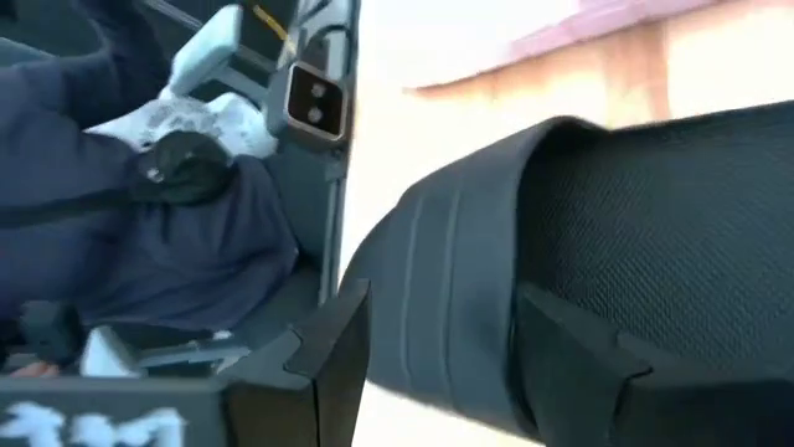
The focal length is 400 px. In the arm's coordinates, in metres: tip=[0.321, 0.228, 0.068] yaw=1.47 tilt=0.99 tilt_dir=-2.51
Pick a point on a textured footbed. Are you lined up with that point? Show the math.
Textured footbed: pixel (658, 206)
Spot straight below the gripper: (463, 298)
Error right in the picture ≈ 0.048 m
Error up in the picture ≈ 0.025 m
Picture right, in the arm's axes = (cos(yaw), sin(yaw)) = (cos(1.47), sin(1.47)) = (0.101, 0.995)
Picture up, in the arm's axes = (-sin(yaw), cos(yaw)) = (-0.995, 0.101)
Move = error right × picture right + error up × picture up = 0.048 × (0.101, 0.995) + 0.025 × (-0.995, 0.101) = (-0.020, 0.050) m
New position = tip + move = (0.321, 0.228) + (-0.020, 0.050) = (0.301, 0.278) m
Length of the move = √((-0.020)² + 0.050²) = 0.054 m
Lined up (within 0.02 m)? 0.054 ≥ 0.02, so no
